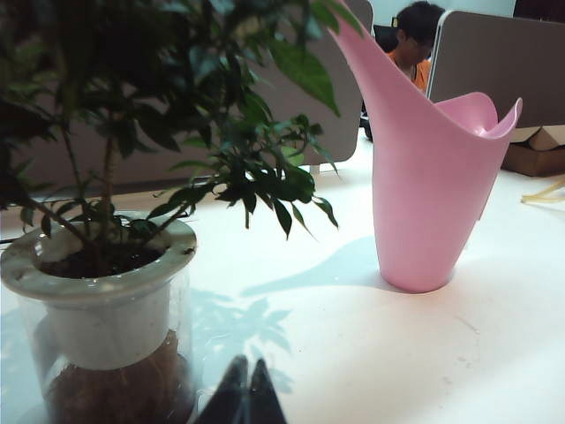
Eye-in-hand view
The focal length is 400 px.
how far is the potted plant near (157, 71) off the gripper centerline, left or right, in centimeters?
It comes to 4.0 centimetres to the left.
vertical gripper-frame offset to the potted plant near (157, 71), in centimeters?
5.3 centimetres up in the wrist view.
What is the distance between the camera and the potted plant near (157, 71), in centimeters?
Roughly 14.8 centimetres from the viewpoint.
